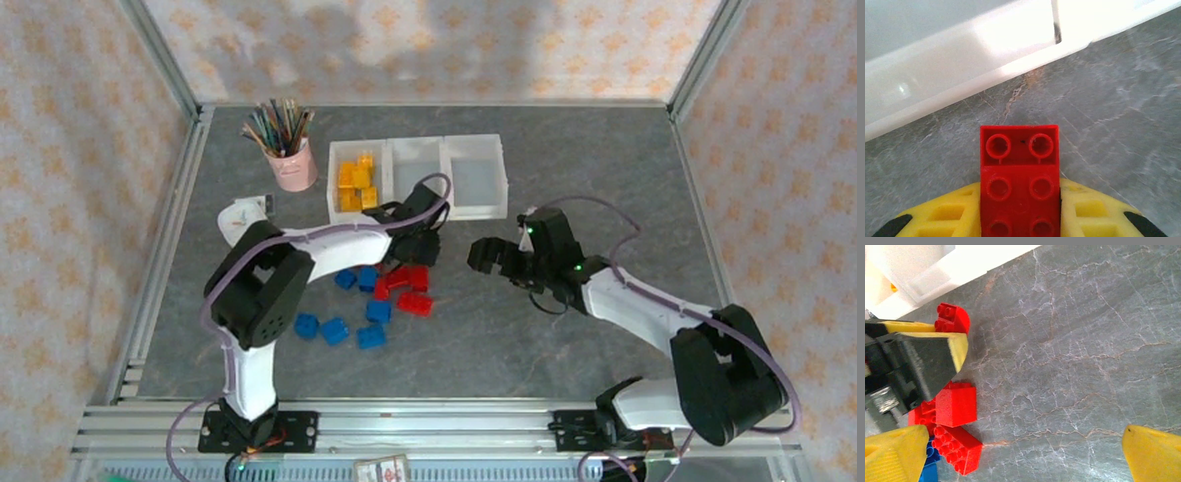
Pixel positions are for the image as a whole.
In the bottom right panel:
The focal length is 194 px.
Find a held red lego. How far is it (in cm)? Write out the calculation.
Position in the image: (951, 319)
Edges: (938, 317), (969, 320)
Size in pixels = √((969 - 938)² + (320 - 317)²) = 31 px
Actual size ≈ 3.3 cm
Distance = focal length · actual size / size in pixels = 194 · 3.3 / 31 = 20.7 cm
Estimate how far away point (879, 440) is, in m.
0.073
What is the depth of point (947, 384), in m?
0.209
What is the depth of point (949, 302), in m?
0.256
